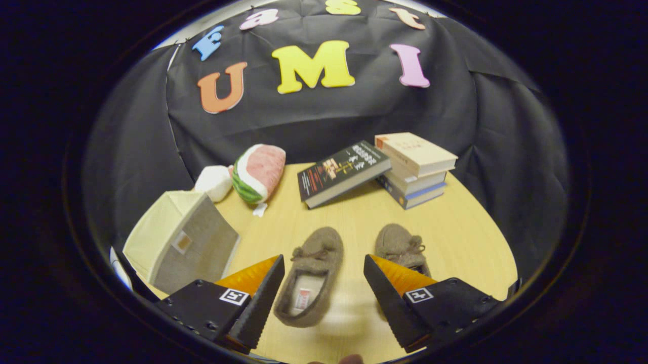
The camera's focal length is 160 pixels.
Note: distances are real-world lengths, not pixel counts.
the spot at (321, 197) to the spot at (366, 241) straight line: 179 millimeters
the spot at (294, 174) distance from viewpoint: 637 millimeters
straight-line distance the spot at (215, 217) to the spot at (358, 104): 709 millimeters
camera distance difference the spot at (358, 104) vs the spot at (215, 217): 354 millimeters
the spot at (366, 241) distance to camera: 309 millimeters
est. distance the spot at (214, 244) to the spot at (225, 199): 311 millimeters
